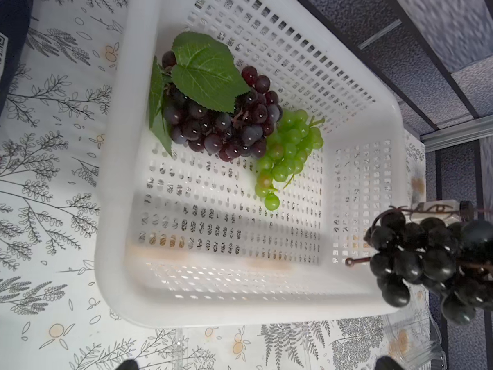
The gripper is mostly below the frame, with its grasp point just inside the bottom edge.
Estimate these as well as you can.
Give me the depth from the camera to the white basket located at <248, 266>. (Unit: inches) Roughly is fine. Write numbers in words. thirteen inches
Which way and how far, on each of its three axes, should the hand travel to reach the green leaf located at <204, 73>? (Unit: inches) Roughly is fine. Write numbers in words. two inches to the left, three inches up, eight inches forward
